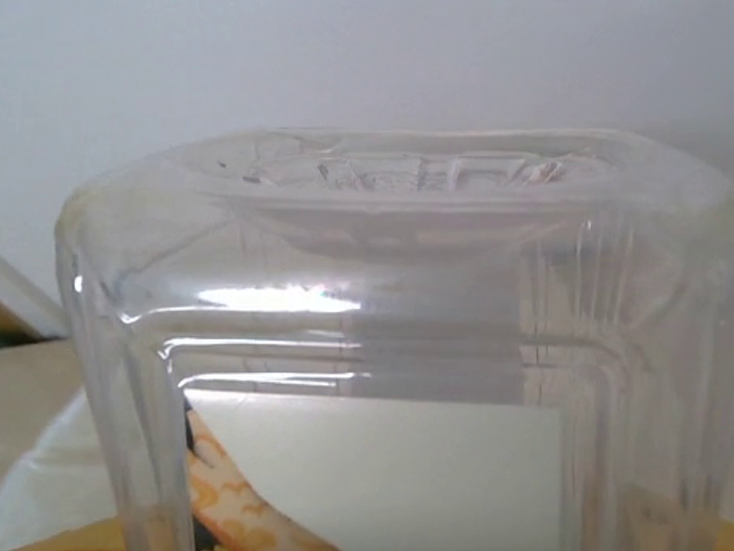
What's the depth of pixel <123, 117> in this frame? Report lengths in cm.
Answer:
~54.0cm
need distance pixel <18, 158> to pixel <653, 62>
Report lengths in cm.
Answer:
~54.5cm
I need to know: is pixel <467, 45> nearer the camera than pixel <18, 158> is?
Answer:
Yes
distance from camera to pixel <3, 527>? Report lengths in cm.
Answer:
~25.1cm
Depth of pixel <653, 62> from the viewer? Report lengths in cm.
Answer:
~44.8cm
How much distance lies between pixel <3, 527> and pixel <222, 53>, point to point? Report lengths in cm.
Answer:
~35.4cm
